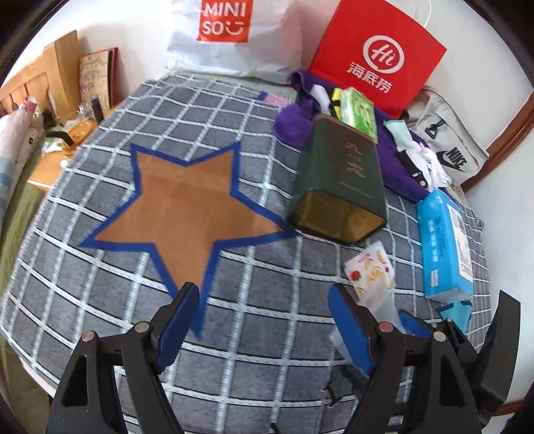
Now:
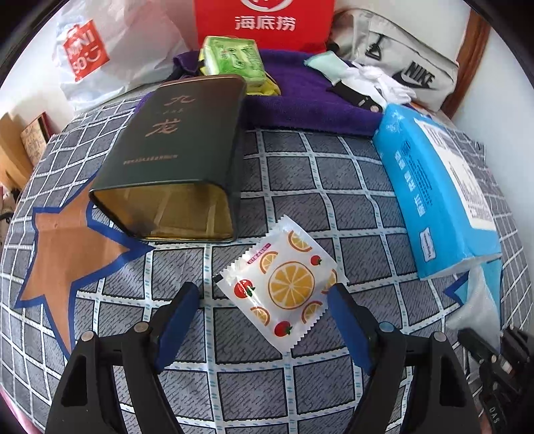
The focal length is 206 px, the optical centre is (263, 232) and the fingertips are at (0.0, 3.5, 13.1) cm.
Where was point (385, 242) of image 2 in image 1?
[413, 271]
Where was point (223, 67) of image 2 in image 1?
[359, 122]
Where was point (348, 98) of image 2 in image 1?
[407, 167]
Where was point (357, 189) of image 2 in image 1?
[404, 235]
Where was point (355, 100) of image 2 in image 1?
[411, 171]
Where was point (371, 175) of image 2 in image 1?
[412, 229]
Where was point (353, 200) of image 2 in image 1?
[403, 241]
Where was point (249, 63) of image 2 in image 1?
[370, 125]
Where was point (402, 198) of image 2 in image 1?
[425, 248]
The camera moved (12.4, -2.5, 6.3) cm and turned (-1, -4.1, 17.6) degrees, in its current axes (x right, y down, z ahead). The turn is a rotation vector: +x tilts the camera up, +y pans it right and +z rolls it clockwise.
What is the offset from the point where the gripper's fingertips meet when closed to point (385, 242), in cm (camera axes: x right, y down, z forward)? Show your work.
In image 1: (413, 271)
Lens distortion: too large to triangulate
Estimated depth ≈ 13.7 cm
Right of the camera ≈ 9.3 cm
Down from the camera ≈ 0.8 cm
From the fingertips = (right, down, depth) - fingertips = (9.3, 0.8, 13.7) - (0.0, 3.5, 13.1) = (9.3, -2.7, 0.6) cm
Is that point where the fingertips would close? no
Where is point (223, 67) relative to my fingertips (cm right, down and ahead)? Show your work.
In image 1: (359, 122)
Lens distortion: too large to triangulate
Estimated depth ≈ 14.0 cm
Right of the camera ≈ -3.7 cm
Down from the camera ≈ -15.1 cm
From the fingertips = (right, down, depth) - fingertips = (-3.7, -15.1, 14.0) - (0.0, 3.5, 13.1) = (-3.7, -18.6, 0.9) cm
Is that point where the fingertips would close? no
